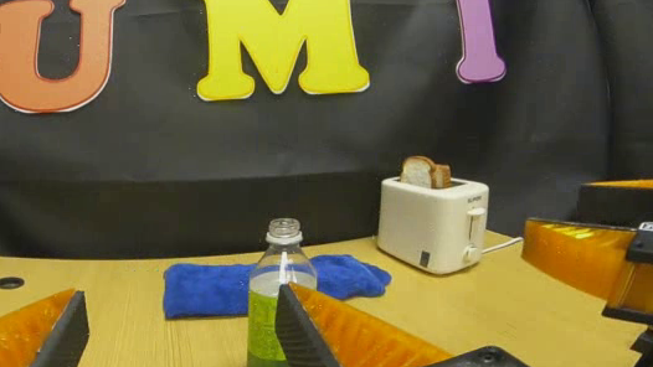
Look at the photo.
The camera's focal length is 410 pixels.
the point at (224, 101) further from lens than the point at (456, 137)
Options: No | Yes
No
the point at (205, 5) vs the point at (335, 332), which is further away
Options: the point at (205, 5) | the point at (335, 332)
the point at (205, 5)
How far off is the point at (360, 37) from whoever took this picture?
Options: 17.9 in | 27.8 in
27.8 in
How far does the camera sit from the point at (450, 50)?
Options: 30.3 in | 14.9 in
30.3 in
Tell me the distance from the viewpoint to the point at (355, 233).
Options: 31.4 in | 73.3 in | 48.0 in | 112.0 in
31.4 in
